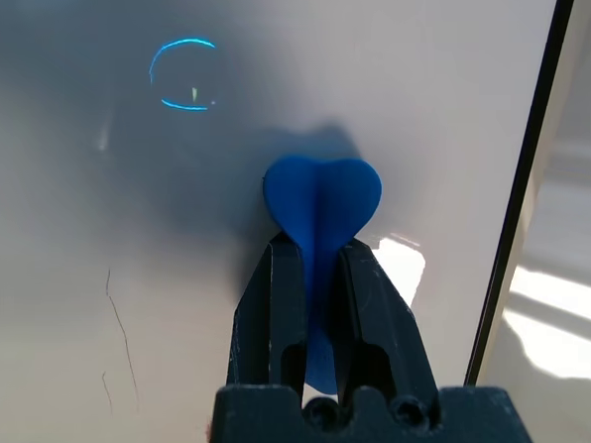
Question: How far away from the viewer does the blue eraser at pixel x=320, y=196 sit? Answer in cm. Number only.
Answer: 11

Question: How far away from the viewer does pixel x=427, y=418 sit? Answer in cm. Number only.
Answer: 6

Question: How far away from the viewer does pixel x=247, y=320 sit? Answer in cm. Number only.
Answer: 8

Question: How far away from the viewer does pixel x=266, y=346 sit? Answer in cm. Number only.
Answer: 8

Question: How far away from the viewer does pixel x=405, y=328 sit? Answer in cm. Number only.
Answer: 8

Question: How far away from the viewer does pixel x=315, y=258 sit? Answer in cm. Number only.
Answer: 11

